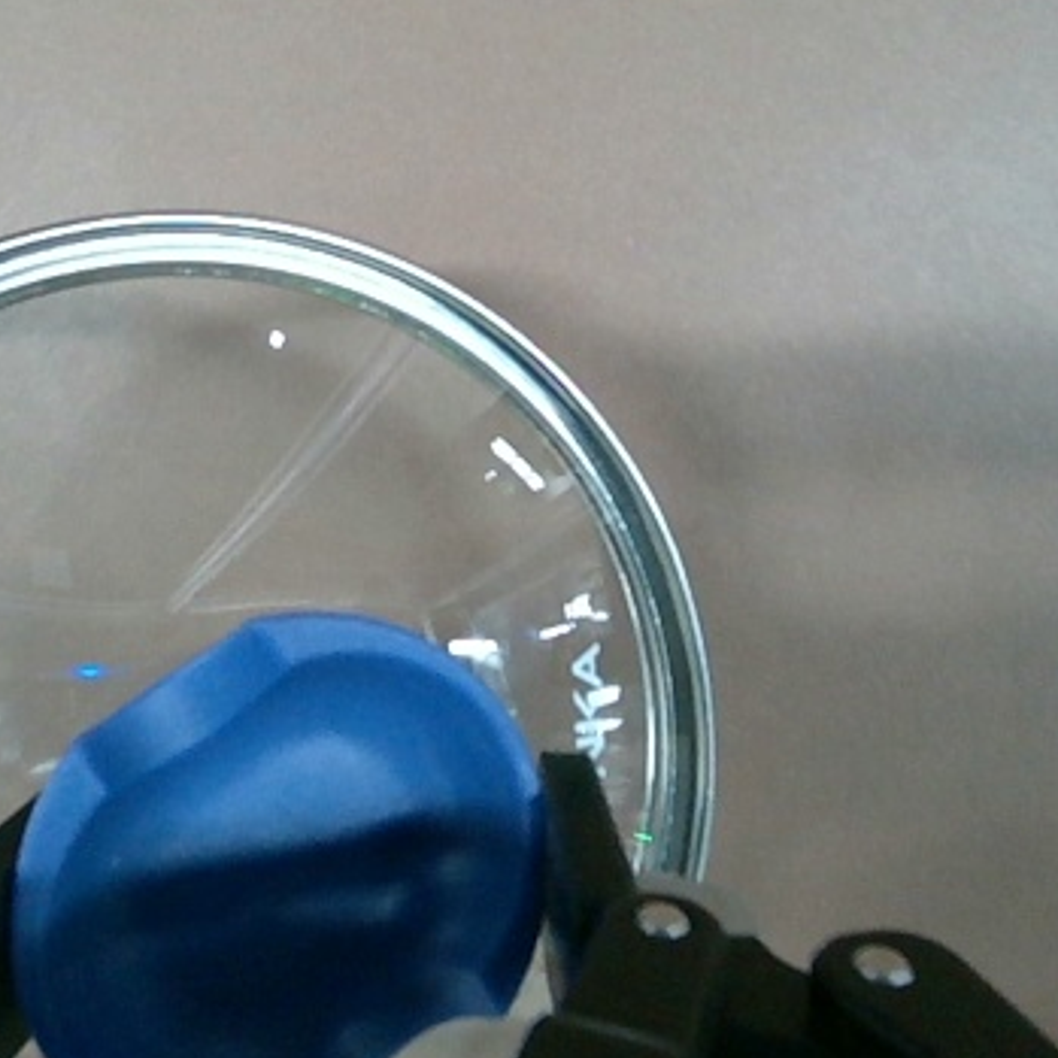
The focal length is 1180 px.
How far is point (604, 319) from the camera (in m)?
0.254
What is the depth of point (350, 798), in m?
0.125
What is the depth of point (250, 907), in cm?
12.3
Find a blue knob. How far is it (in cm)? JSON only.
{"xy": [283, 865], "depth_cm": 12.4}
